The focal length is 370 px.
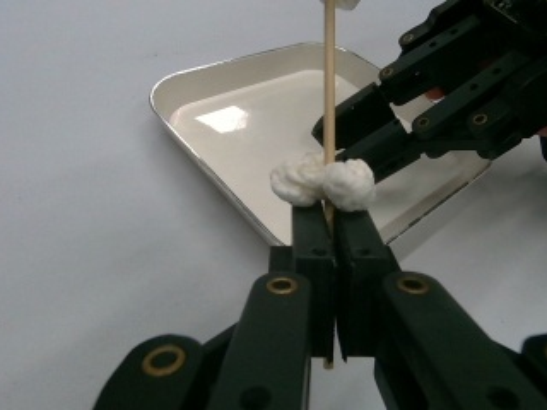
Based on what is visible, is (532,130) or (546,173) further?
(546,173)

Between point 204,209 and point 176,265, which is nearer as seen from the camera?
point 176,265

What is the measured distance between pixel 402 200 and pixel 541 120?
0.229 feet

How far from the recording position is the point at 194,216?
16.9 centimetres

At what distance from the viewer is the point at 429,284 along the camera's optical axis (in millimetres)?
65

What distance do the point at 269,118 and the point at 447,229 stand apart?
0.384 ft

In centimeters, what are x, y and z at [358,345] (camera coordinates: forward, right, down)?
(7.3, 1.7, 2.8)

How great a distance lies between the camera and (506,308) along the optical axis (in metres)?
0.155

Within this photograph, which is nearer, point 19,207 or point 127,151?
point 19,207

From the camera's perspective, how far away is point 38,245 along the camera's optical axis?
15.0 cm

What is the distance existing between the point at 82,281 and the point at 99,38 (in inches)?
7.87

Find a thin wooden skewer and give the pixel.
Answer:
(330,81)

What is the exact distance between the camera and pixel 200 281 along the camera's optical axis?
5.80 inches

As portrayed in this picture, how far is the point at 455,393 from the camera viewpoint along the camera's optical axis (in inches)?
1.66

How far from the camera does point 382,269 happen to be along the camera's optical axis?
69 mm

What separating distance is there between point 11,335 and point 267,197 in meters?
0.111

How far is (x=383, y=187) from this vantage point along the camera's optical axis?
7.67 inches

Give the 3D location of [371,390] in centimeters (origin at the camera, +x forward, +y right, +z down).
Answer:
(12.6, 3.4, 6.4)
